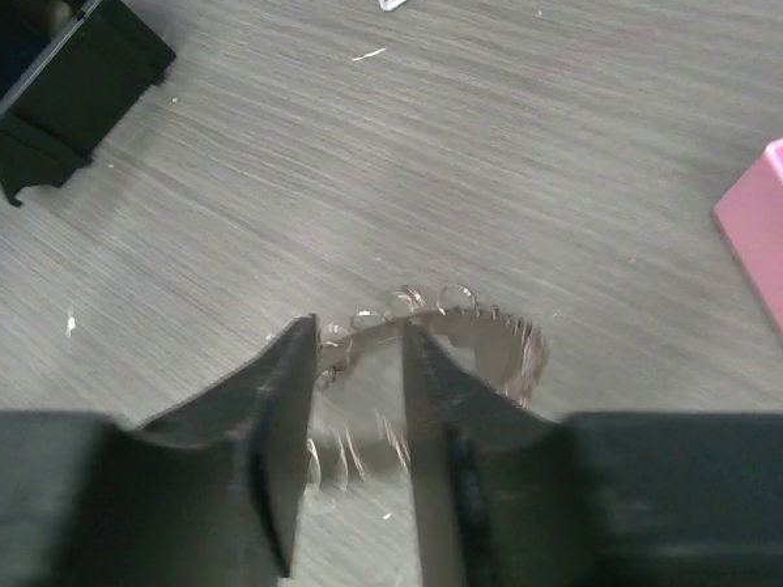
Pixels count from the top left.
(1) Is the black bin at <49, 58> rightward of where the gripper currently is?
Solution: nope
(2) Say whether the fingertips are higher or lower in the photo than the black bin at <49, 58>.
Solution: lower
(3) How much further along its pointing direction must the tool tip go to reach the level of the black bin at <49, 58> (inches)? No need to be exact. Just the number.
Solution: 9
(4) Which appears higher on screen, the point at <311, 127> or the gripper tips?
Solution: the point at <311, 127>
